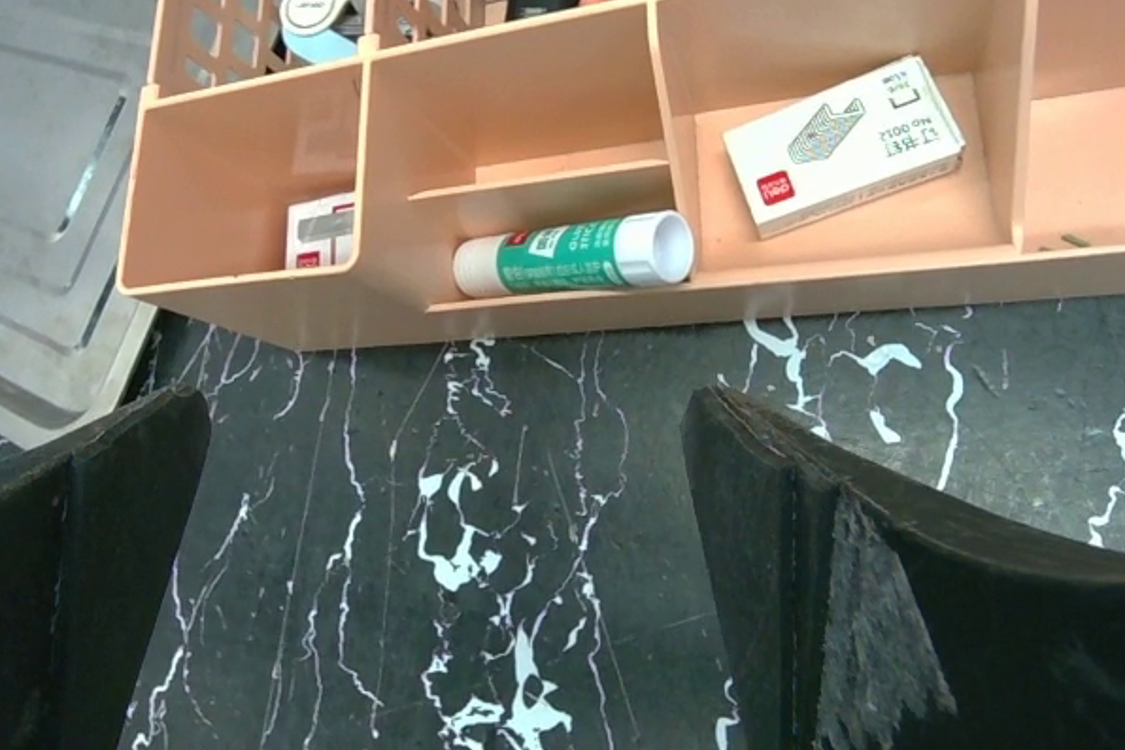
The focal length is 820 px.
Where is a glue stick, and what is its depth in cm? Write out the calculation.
Pixel: (574, 252)
Edge pixels: (569, 226), (577, 291)
Span in the image = √((577 - 569)² + (291 - 226)²) = 65 px
Physical span ≈ 1.9 cm
Distance = focal length · physical span / span in the image = 820 · 1.9 / 65 = 24.0 cm
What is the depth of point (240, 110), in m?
0.257
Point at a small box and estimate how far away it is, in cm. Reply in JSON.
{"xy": [844, 142], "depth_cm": 21.9}
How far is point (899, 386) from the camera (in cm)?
23.8
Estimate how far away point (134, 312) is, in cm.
34.3
